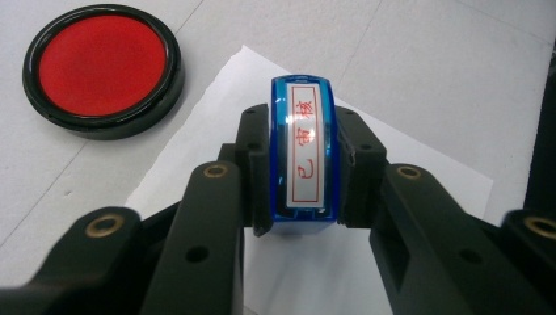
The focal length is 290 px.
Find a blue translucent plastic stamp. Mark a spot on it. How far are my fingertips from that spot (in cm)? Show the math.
Where the fingertips would meet: at (290, 145), depth ≈ 10.8 cm
Blue translucent plastic stamp: at (303, 127), depth ≈ 7.8 cm
Forward = object depth - fingertip depth = 7.8 - 10.8 = -3.0 cm
Right of the fingertips ≈ 0.2 cm
Down from the fingertips ≈ -0.3 cm
Straight-line distance = sqrt(forward^2 + right^2 + down^2) = sqrt((-3.0)^2 + 0.2^2 + (-0.3)^2) = 3.0 cm
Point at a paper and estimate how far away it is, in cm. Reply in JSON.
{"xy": [314, 276], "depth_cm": 12.0}
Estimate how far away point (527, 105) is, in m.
0.159
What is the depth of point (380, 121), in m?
0.147
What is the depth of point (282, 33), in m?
0.159
